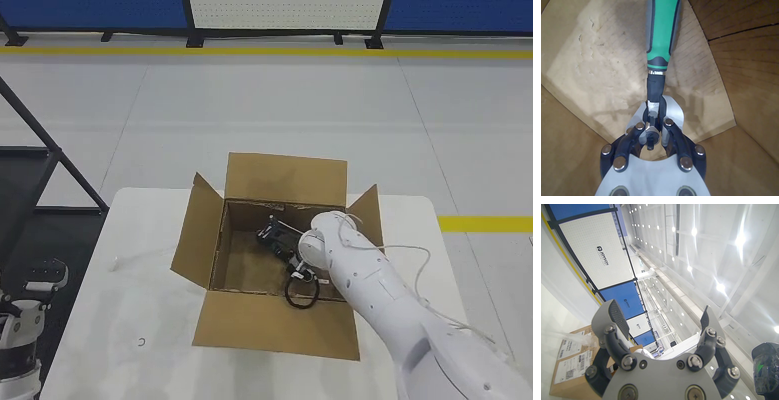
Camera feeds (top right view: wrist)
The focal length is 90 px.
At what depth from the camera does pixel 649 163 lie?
6.1 cm

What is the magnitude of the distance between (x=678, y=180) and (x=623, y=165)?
0.124 ft

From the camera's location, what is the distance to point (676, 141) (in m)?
0.072

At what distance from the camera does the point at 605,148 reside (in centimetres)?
7.0

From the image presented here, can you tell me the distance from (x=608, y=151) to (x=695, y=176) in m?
0.066

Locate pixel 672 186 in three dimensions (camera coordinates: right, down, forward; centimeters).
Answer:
(0.9, 5.7, 5.4)

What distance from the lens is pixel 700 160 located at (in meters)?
0.064

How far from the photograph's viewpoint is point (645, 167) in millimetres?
60

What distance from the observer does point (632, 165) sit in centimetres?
6.0

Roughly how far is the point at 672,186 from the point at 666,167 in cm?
1.1

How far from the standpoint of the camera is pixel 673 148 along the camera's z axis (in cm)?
7.3

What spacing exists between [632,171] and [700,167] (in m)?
0.047

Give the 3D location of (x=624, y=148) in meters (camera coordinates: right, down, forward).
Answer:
(-0.025, 0.039, 0.067)

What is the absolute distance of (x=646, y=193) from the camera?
0.051 meters

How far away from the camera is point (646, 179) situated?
5.6 centimetres

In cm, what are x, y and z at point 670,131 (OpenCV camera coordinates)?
(1.1, 3.2, 8.1)
